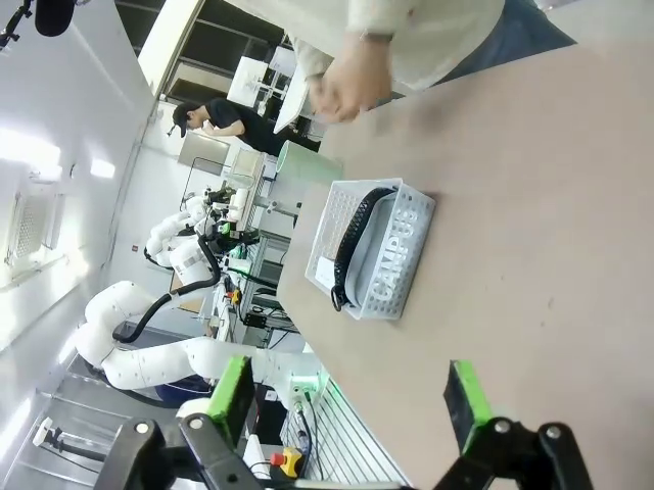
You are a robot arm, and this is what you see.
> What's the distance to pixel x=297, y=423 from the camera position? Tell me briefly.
Estimated at 106 centimetres.
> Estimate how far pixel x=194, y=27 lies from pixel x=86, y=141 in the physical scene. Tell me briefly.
They're about 343 centimetres apart.
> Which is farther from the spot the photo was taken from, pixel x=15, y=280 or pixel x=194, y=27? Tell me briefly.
Pixel x=194, y=27, it's more distant.
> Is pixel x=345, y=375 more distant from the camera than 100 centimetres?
no
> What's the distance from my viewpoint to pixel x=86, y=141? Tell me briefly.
Close to 327 centimetres.
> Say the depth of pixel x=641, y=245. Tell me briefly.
That's 24 centimetres.
